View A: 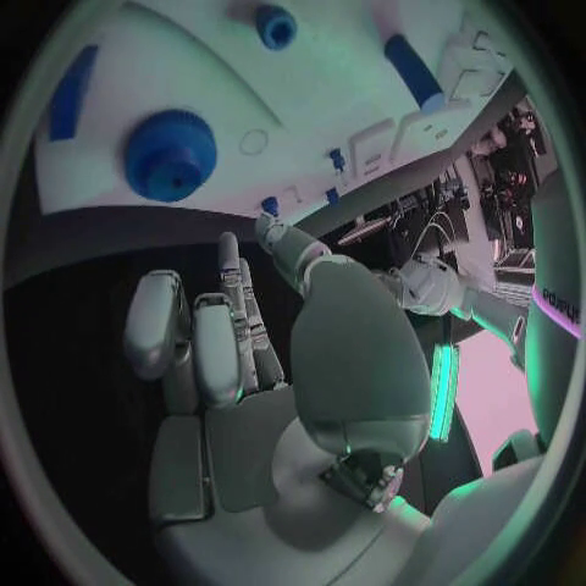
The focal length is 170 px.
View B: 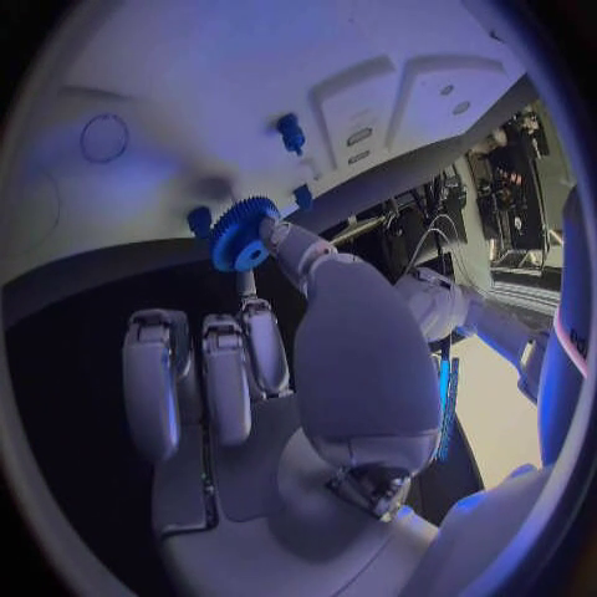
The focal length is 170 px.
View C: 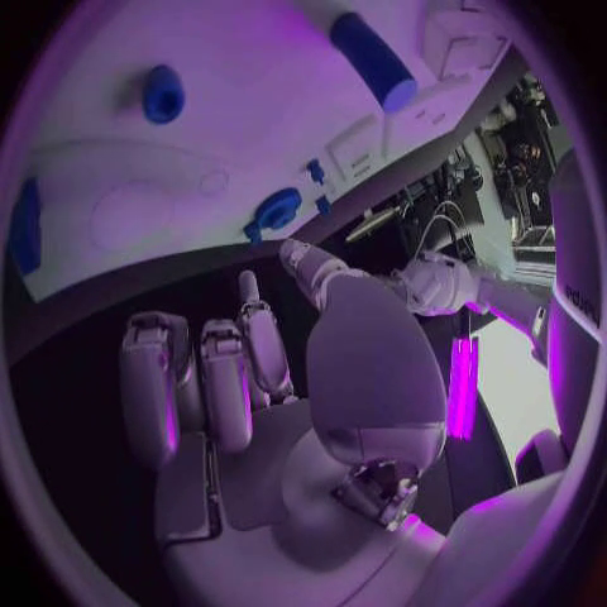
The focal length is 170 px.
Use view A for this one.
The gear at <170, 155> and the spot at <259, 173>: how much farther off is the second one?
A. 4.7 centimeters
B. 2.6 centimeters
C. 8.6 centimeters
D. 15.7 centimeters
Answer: C
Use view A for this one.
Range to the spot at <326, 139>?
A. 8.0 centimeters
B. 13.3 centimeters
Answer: B
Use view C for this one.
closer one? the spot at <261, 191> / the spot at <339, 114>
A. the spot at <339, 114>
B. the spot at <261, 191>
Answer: A
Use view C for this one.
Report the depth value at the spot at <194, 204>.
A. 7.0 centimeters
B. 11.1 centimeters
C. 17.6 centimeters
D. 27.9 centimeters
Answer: B
